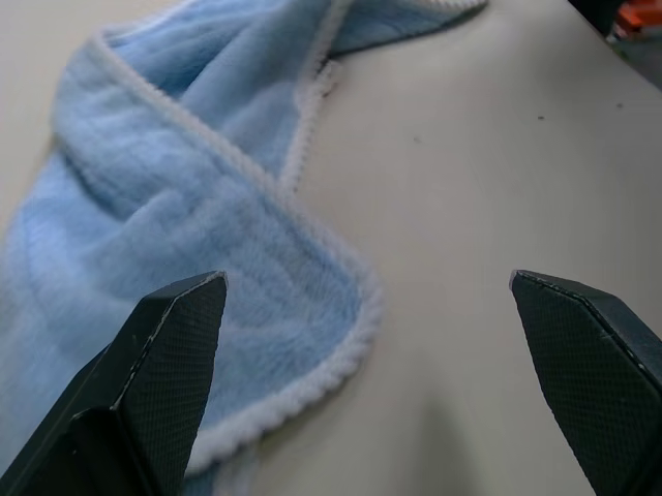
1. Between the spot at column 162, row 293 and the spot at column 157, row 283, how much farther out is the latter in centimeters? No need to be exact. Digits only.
6
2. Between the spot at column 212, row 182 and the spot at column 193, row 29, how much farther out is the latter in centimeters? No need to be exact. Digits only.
7
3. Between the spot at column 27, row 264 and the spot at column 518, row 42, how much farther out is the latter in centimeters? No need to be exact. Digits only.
10
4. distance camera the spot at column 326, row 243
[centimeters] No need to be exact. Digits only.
15
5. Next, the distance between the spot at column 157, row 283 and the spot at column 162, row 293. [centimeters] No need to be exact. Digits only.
7
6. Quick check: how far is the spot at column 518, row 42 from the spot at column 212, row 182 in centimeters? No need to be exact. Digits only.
20
